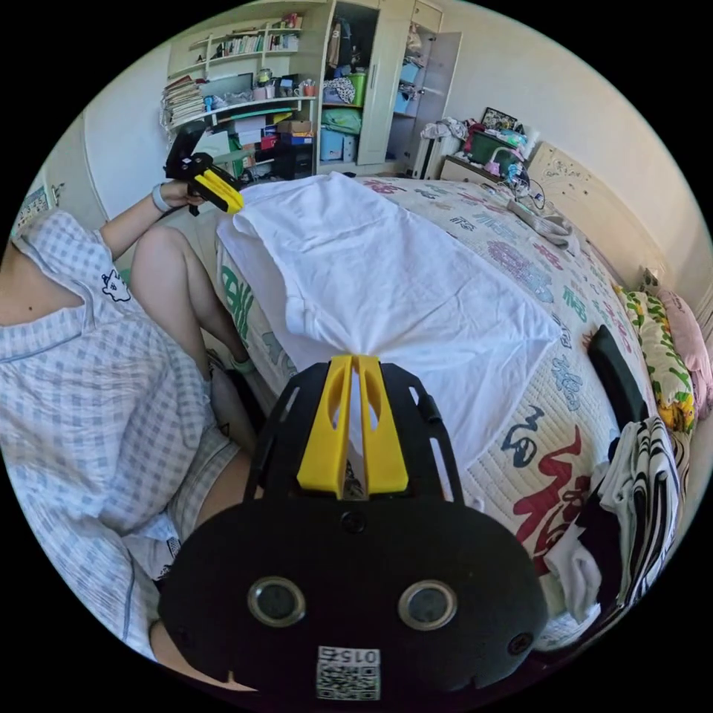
When the point at x=484, y=197 and the point at x=291, y=269 are compared by camera distance, the farther is the point at x=484, y=197.
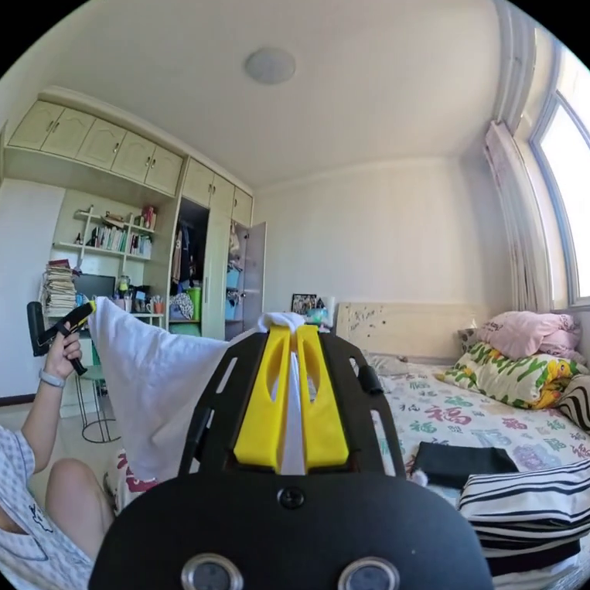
When the point at x=220, y=443 and the point at x=415, y=164 are compared by camera distance, the farther is the point at x=415, y=164.
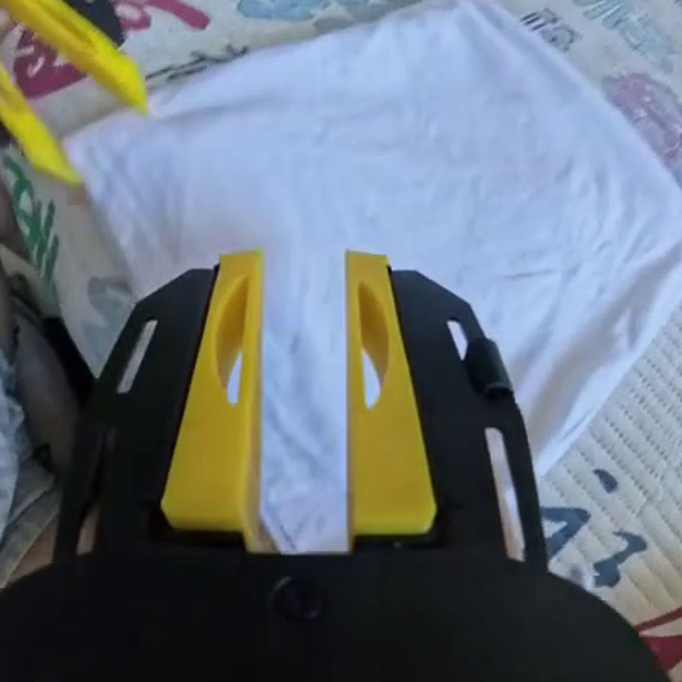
When the point at x=590, y=187 and the point at x=283, y=562 are compared by camera distance, the farther is the point at x=590, y=187.
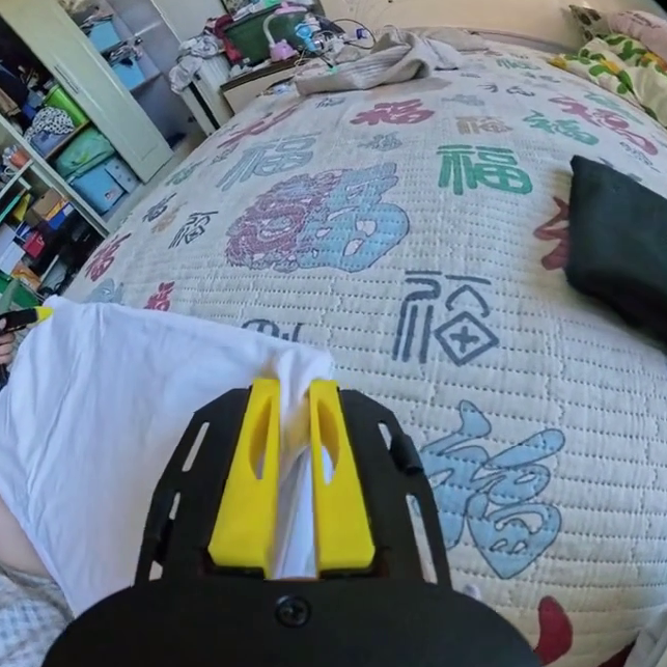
When the point at x=260, y=499 and the point at x=135, y=608 are compared by camera distance, the farther is the point at x=260, y=499.
